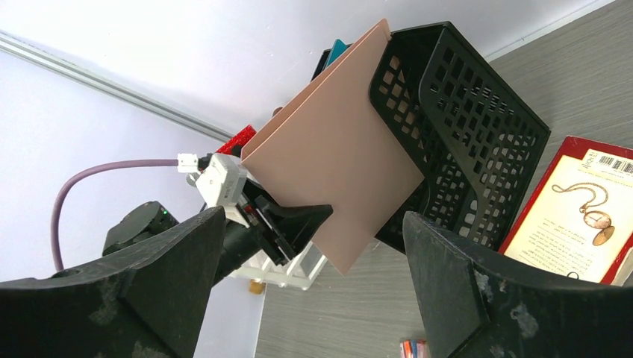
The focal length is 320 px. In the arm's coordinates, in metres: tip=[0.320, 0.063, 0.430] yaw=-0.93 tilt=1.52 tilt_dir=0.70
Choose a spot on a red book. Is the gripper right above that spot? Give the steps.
Red book: at (570, 236)
Spot straight below the gripper: (599, 329)
Offset right in the picture ≈ 0.023 m (as if seen from straight overhead; perspective puts the point's pixel left of the landing spot)
Offset up in the picture ≈ 0.095 m
Picture right, in the arm's axes = (cos(yaw), sin(yaw)) = (cos(-0.93), sin(-0.93)) = (0.598, -0.802)
Picture up, in the arm's axes = (-sin(yaw), cos(yaw)) = (0.802, 0.598)
Move = offset right × picture right + offset up × picture up = 0.023 × (0.598, -0.802) + 0.095 × (0.802, 0.598) = (0.090, 0.038) m
Target = tip + move = (0.320, 0.063) + (0.090, 0.038) = (0.410, 0.101) m
Length of the move = √(0.090² + 0.038²) = 0.098 m
Lined up (within 0.02 m)? 0.098 ≥ 0.02, so no
